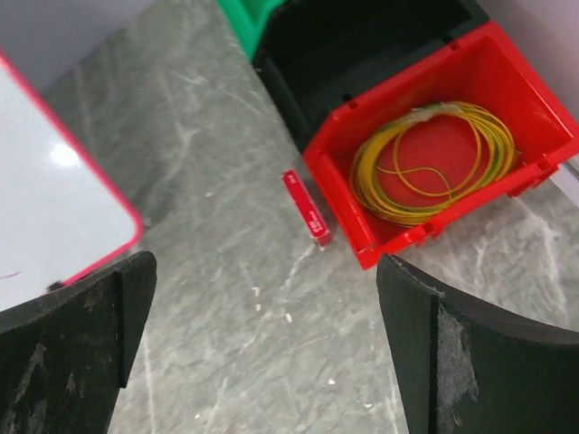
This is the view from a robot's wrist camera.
Query: The surface at (404, 359) is how far from the camera (cm)? Round it.
Result: 12 centimetres
Query: Estimate depth: the surface at (23, 199). I need it in cm. Round it.
Result: 35 centimetres
Query: How far would I have to move to get from the surface at (309, 26) to the surface at (420, 261) in a straight line (cm)? Round it.
Result: 25 centimetres
Query: Is the surface at (249, 106) located more distant from the camera compared to the surface at (420, 261)? Reply YES or NO.
Result: YES
Query: what is distance of the surface at (309, 26) to the camera
I need it in cm. Round it.
Result: 38 centimetres
